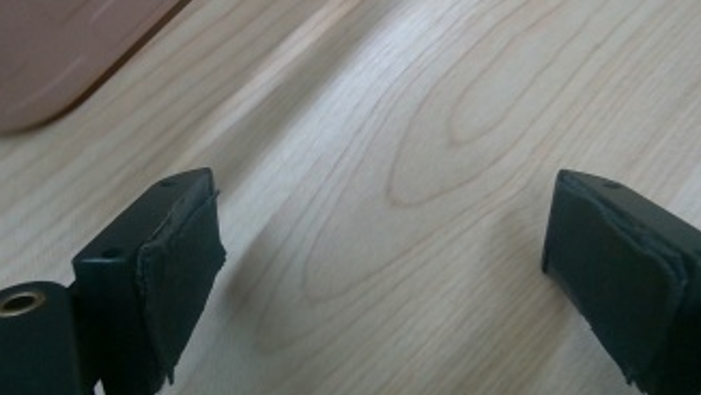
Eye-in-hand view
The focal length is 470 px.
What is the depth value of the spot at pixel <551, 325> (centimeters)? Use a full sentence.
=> The depth of the spot at pixel <551, 325> is 10.1 cm.
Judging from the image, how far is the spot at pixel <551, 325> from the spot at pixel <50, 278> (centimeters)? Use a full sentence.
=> Taking depth into account, the spot at pixel <551, 325> and the spot at pixel <50, 278> are 11.7 cm apart.
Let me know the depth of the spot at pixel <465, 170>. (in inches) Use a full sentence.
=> The spot at pixel <465, 170> lies at roughly 4.5 in from the camera.
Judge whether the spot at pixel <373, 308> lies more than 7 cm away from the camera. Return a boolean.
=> true
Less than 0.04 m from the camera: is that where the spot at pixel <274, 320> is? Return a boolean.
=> false
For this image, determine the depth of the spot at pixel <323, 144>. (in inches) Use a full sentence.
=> The distance from the camera to the spot at pixel <323, 144> is 4.7 in.
